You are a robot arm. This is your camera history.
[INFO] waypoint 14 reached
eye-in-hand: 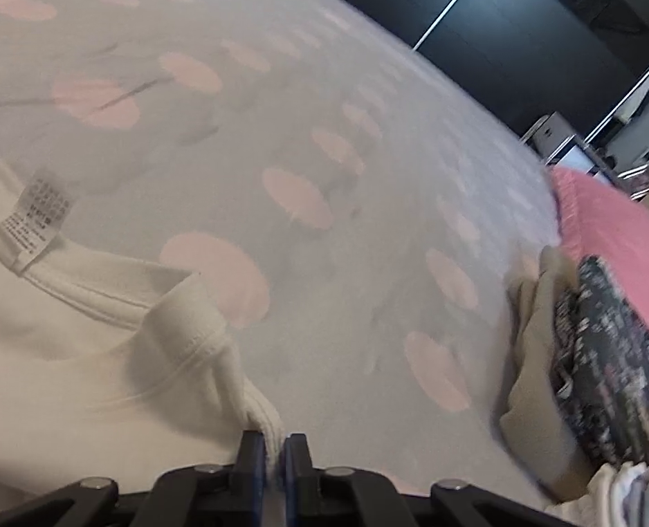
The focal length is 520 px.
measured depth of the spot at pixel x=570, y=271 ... 53.8 centimeters
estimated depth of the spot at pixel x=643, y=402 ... 41.0 centimeters
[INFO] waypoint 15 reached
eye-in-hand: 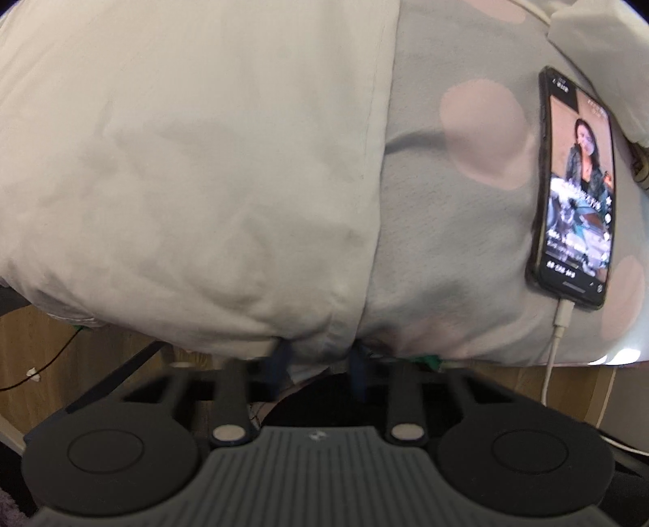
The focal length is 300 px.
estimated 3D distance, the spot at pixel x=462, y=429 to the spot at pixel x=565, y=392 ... 137.9 centimeters
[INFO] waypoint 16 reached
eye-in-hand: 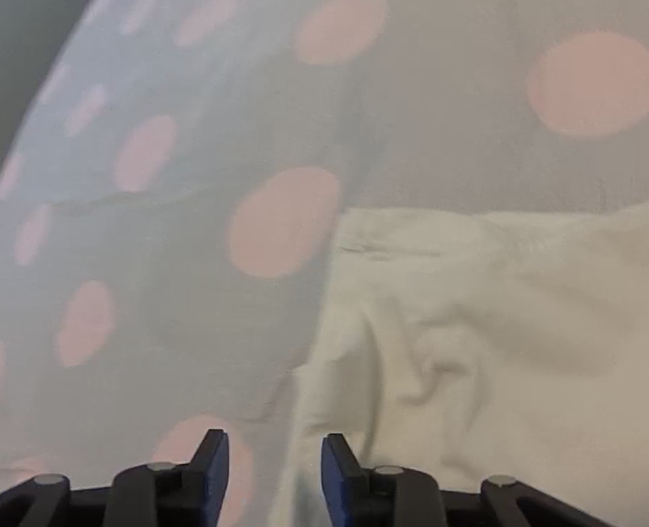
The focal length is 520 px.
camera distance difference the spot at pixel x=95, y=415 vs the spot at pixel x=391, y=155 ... 5.0 centimeters
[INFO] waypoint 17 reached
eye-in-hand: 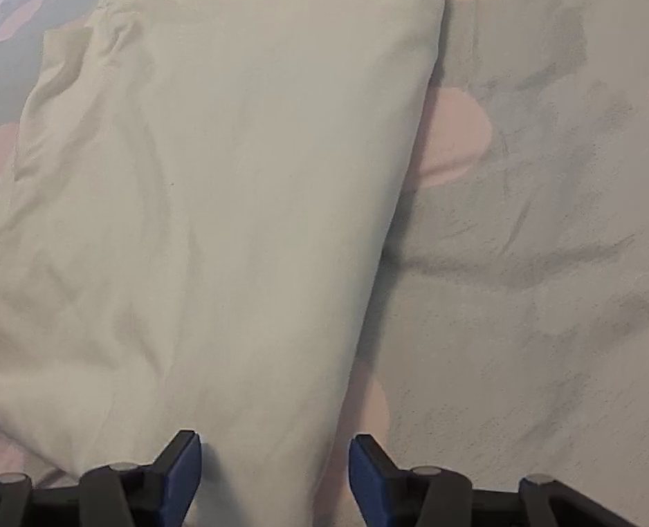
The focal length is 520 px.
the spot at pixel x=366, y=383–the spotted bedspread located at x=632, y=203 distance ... 13.4 centimeters
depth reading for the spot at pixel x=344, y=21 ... 24.5 centimeters
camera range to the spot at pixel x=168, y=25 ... 29.4 centimeters
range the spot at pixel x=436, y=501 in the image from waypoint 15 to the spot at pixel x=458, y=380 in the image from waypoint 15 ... 4.5 centimeters
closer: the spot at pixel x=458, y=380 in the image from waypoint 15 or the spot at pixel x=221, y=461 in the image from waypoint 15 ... the spot at pixel x=221, y=461 in the image from waypoint 15
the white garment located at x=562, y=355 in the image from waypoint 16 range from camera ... 17.9 centimeters
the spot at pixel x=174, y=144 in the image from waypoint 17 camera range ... 21.4 centimeters
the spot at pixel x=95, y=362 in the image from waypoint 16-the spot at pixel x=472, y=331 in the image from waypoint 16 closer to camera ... the spot at pixel x=472, y=331 in the image from waypoint 16
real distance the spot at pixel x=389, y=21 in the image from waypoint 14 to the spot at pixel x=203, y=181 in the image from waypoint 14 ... 229.7 centimeters
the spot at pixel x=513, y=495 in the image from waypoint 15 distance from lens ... 3.4 centimeters
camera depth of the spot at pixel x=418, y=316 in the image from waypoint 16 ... 18.7 centimeters
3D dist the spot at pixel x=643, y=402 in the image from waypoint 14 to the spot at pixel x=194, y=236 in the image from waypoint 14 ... 42.0 centimeters
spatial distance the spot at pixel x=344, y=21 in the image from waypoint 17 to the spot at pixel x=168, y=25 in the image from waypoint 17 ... 12.1 centimeters
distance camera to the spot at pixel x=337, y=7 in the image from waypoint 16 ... 34.2 centimeters
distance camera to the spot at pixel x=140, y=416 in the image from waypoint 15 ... 5.5 centimeters
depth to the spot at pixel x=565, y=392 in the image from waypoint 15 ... 88.9 centimeters
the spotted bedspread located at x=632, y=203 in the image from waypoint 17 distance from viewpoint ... 18.8 centimeters
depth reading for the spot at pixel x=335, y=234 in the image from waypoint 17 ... 16.8 centimeters
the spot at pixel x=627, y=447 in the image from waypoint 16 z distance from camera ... 15.8 centimeters
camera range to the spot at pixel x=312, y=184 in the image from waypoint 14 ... 47.0 centimeters
